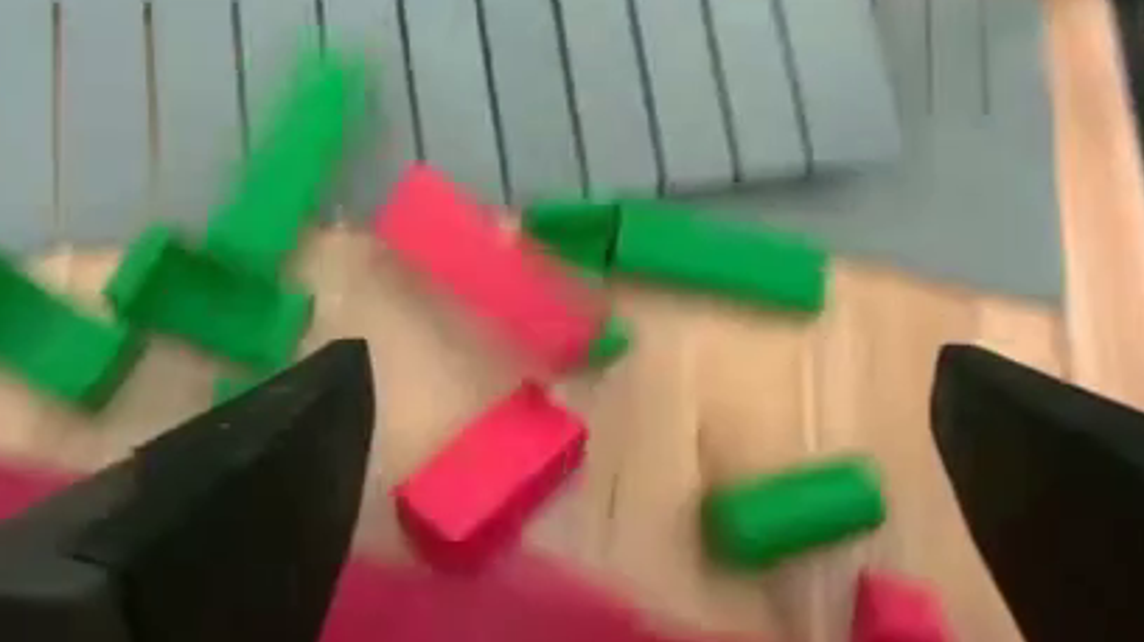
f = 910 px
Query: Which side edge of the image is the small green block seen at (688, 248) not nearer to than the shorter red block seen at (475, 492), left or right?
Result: left
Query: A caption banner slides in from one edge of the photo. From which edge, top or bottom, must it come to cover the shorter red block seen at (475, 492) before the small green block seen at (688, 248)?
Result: bottom
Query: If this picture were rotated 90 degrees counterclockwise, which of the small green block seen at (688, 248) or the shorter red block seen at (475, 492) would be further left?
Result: the small green block
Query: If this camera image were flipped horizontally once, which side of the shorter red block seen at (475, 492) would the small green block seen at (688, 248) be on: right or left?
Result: left
